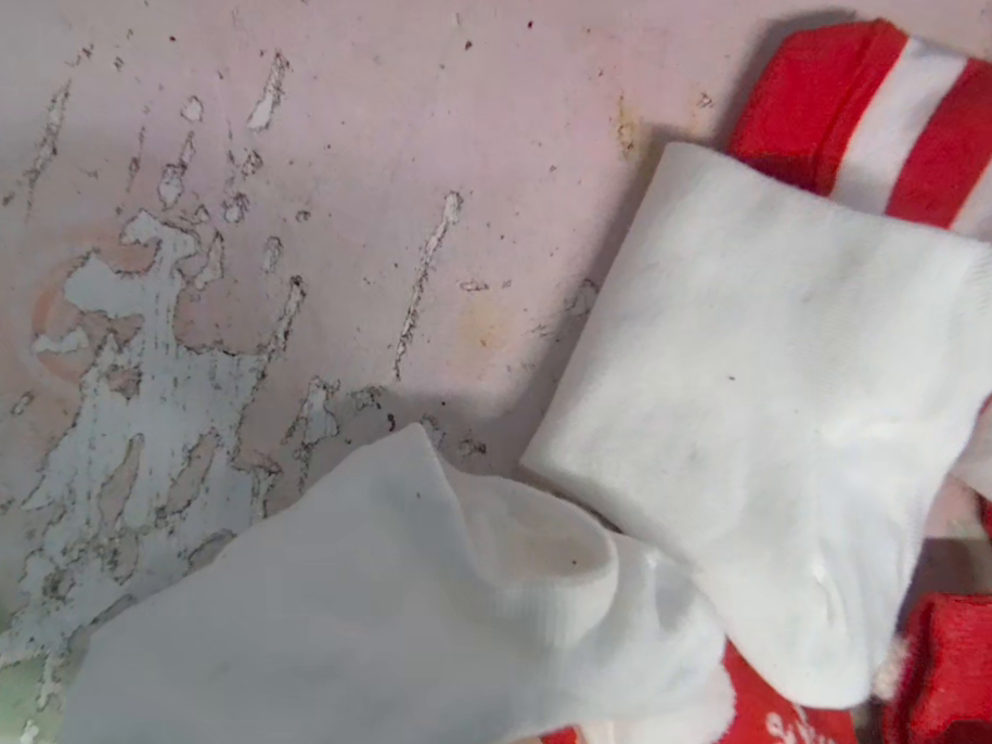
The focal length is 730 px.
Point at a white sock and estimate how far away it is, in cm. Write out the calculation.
Pixel: (797, 348)
Opposite edges: (584, 331), (935, 492)
Apparent span = sqrt((935 - 584)^2 + (492 - 331)^2) = 386 px
Real span ≈ 8.2 cm
Depth = focal length * real span / apparent span = 730 * 8.2 / 386 = 15.5 cm
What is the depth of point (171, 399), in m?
0.15
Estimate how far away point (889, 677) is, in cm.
17.6
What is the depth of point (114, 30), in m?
0.15
